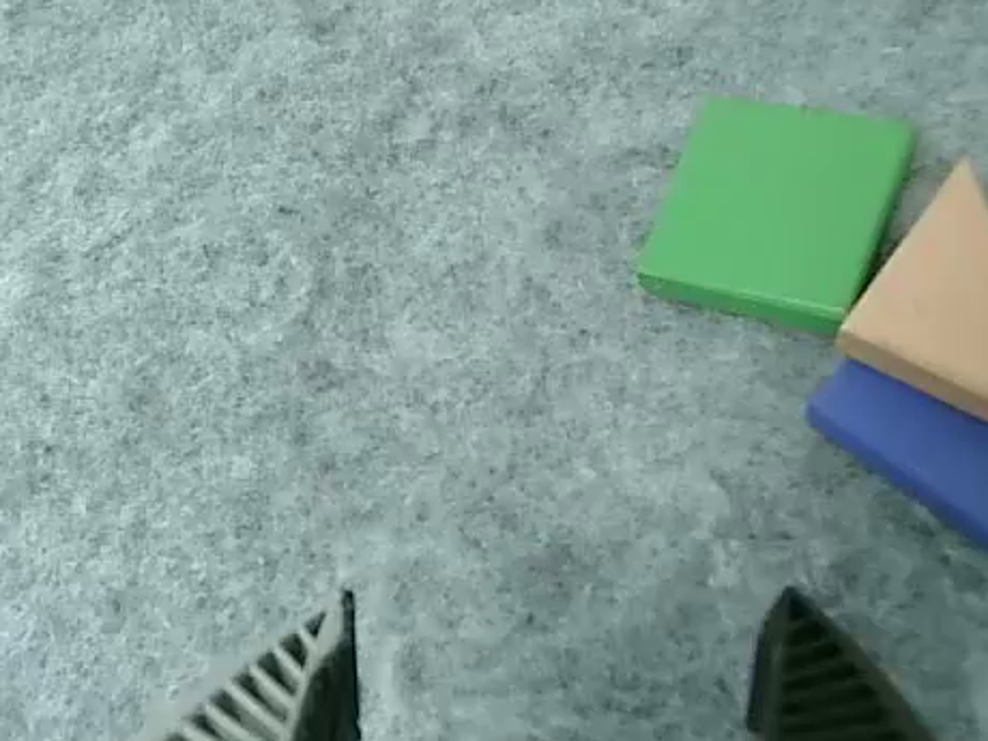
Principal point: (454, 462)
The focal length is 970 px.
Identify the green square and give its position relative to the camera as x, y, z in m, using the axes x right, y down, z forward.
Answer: (0.054, -0.042, 0.163)
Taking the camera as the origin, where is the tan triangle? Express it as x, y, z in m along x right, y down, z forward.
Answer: (0.072, -0.021, 0.142)
